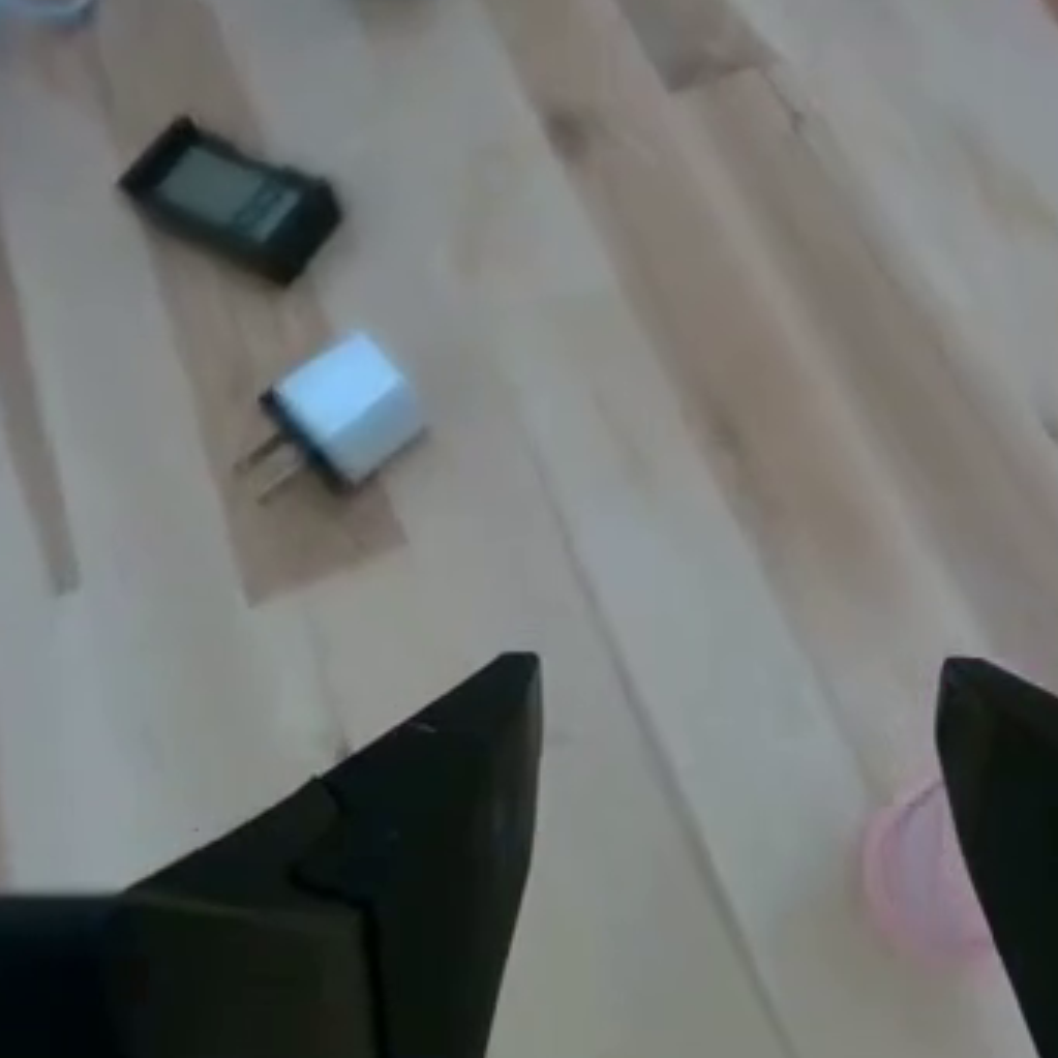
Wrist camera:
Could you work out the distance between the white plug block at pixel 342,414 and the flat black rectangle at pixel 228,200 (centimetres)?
10.1 cm

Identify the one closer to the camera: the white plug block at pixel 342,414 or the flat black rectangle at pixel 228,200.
The white plug block

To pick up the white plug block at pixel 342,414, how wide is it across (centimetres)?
3.4 cm

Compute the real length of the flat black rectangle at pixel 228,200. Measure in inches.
2.6 in

